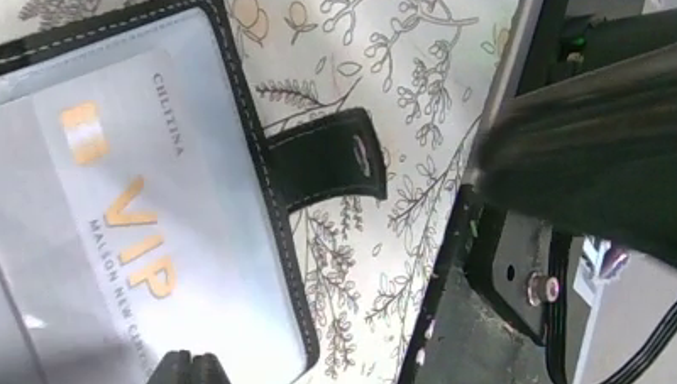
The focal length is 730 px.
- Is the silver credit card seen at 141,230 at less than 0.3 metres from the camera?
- yes
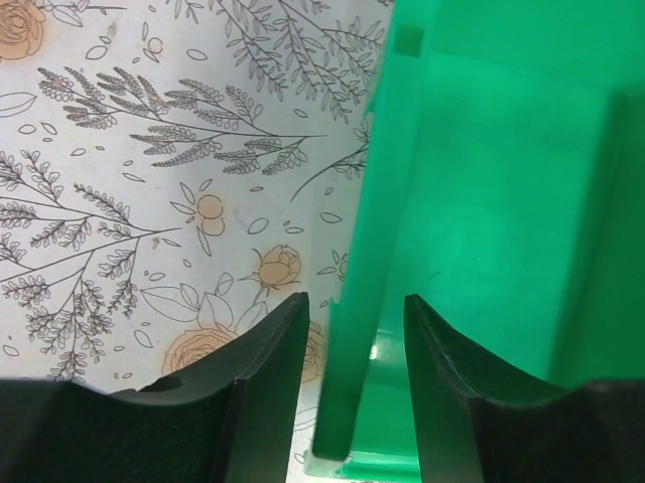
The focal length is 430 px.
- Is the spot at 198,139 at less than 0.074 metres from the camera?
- no
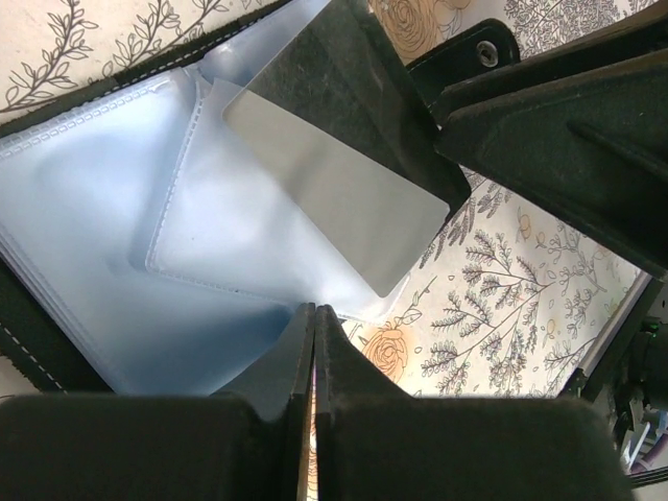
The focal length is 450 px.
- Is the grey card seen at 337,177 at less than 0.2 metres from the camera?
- yes
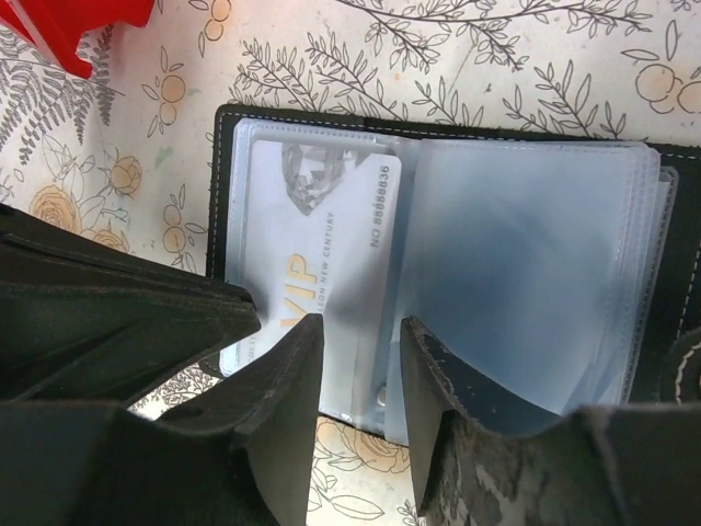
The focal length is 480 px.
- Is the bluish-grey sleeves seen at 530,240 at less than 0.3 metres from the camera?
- yes
